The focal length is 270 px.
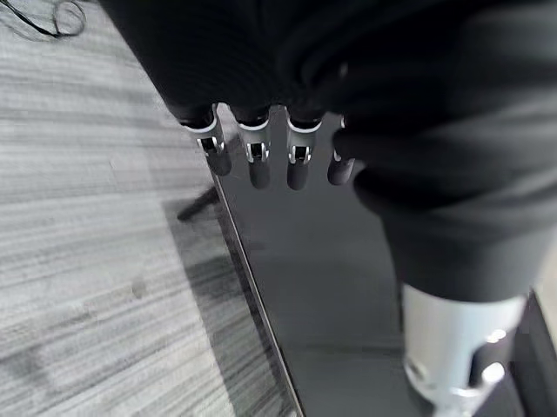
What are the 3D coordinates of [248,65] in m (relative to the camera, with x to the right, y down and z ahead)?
(-0.010, -0.043, 0.073)

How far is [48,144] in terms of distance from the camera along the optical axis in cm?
54.9

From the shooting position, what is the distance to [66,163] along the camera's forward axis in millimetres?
559

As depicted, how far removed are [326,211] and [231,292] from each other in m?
0.438

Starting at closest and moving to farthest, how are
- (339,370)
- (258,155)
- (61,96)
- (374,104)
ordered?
(374,104) < (258,155) < (339,370) < (61,96)

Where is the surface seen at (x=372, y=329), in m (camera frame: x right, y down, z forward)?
(0.125, 0.149, 0.387)

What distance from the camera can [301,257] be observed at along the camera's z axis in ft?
1.470

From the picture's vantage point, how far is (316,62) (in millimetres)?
64

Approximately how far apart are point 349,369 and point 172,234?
48.4 cm

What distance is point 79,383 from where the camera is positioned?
48.2 centimetres

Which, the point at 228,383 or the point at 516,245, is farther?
the point at 228,383

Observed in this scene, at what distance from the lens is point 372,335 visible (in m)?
0.389

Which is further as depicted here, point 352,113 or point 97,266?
point 97,266

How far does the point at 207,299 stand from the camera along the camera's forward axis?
0.678 m

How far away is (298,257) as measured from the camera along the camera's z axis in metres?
0.452

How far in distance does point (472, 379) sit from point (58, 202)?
2.223ft

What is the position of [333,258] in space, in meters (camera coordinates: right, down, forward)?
(0.073, 0.050, 0.406)

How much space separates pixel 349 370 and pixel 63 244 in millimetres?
564

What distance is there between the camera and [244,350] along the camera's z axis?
718 mm

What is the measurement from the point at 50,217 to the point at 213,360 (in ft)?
1.513

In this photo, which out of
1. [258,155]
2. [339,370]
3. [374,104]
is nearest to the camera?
[374,104]

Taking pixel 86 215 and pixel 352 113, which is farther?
pixel 86 215

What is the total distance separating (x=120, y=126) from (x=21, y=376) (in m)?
0.530
